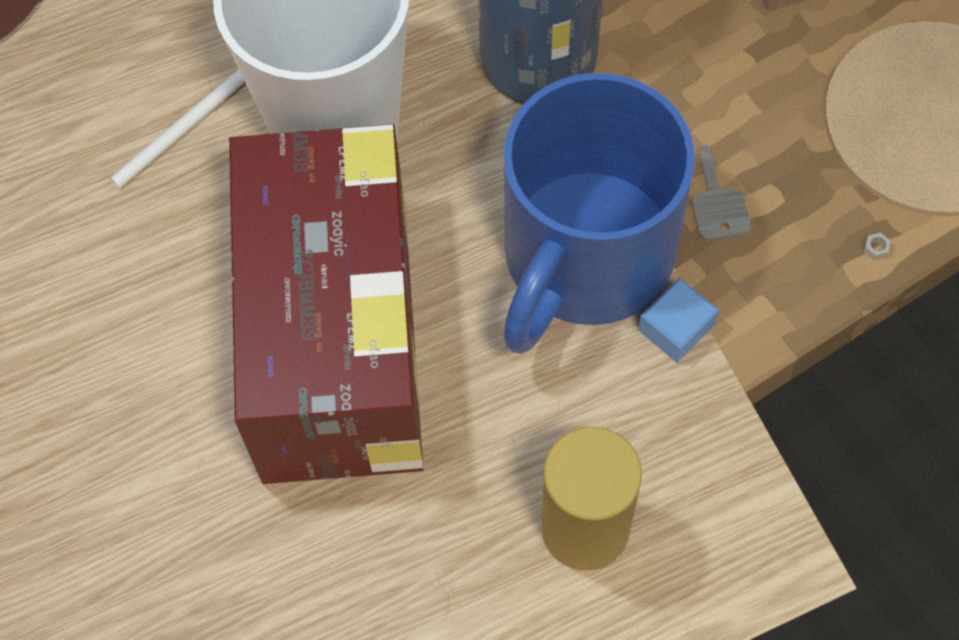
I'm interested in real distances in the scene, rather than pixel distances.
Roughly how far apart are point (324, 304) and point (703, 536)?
17.8cm

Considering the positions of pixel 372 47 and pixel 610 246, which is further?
pixel 372 47

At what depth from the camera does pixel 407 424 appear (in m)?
0.620

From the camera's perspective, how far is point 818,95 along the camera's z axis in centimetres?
74.1

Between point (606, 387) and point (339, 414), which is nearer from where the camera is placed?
point (339, 414)

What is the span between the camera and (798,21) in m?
0.758

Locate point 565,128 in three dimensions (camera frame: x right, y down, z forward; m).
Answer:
(0.035, -0.079, 0.683)

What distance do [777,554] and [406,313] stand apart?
6.98 inches

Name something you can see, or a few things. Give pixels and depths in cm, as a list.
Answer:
- box [323, 305]: 62.1 cm
- key [718, 206]: 71.6 cm

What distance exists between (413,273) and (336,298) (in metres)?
0.090

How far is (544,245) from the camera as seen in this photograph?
0.635 m

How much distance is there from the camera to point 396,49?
0.642m

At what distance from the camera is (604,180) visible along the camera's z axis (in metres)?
0.720

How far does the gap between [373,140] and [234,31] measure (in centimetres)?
7.1

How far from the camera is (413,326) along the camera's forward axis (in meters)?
0.689

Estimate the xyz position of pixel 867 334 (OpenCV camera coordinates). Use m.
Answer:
(0.334, 0.013, 1.422)

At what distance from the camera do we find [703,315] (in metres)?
0.678

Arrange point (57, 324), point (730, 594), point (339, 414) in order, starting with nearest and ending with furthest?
point (339, 414) < point (730, 594) < point (57, 324)
